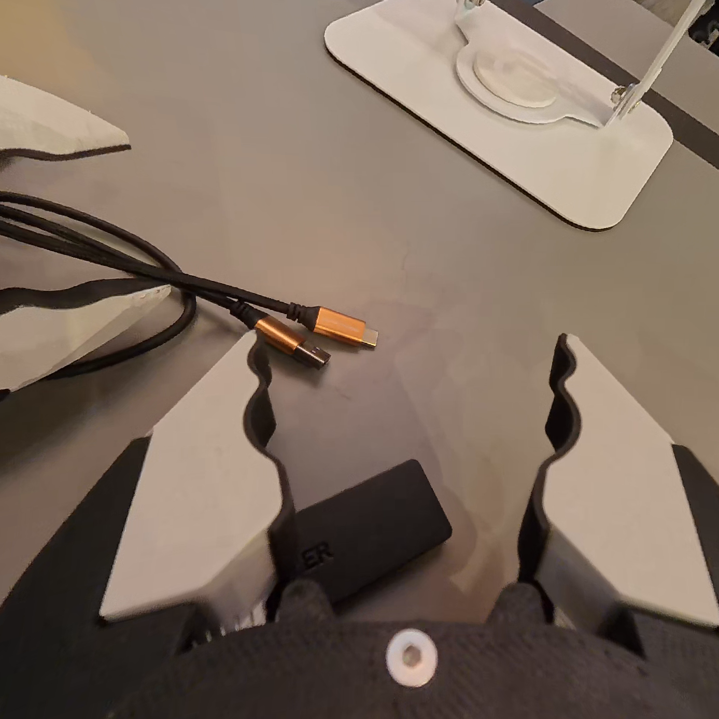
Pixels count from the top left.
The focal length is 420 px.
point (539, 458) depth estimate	16.9 centimeters
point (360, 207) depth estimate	22.1 centimeters
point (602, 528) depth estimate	6.4 centimeters
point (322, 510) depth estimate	14.1 centimeters
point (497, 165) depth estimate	24.6 centimeters
